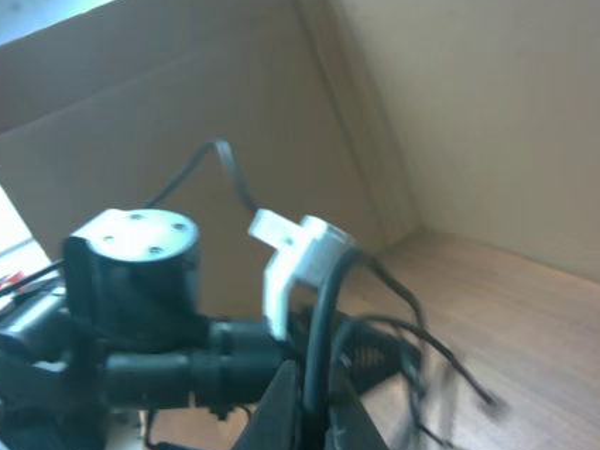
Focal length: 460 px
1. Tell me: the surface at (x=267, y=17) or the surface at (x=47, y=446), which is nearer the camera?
The surface at (x=267, y=17).
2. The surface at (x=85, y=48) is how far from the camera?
86.3 cm.
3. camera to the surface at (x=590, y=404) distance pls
56.7 cm.
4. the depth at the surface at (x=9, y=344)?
26.9 cm.
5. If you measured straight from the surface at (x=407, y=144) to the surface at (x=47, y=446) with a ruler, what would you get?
193.5 cm.
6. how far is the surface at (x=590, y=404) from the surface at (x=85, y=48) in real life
99.8 cm.
